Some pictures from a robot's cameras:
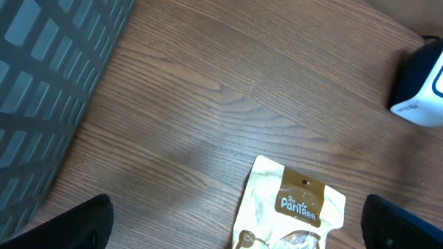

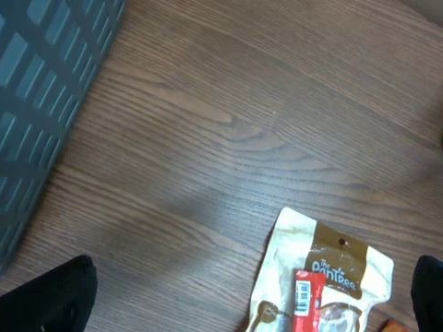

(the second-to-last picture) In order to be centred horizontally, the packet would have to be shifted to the left.
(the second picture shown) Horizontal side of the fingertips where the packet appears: right
